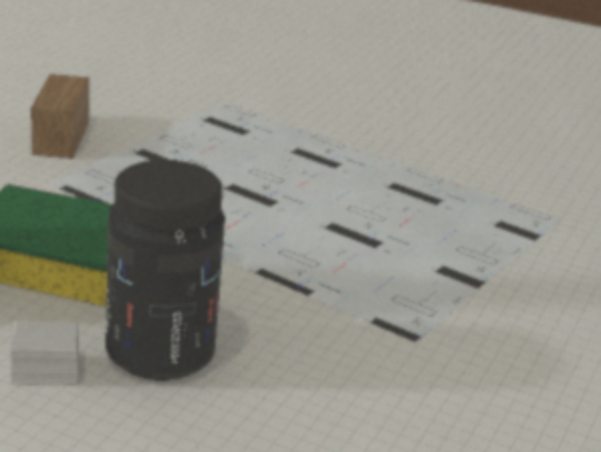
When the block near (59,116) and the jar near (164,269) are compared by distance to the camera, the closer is the jar.
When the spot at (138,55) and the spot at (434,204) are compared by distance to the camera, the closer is the spot at (434,204).
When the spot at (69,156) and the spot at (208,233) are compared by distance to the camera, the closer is the spot at (208,233).
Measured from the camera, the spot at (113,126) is 98 centimetres away.
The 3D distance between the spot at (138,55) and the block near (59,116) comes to 23 centimetres.
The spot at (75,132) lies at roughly 92 centimetres from the camera.
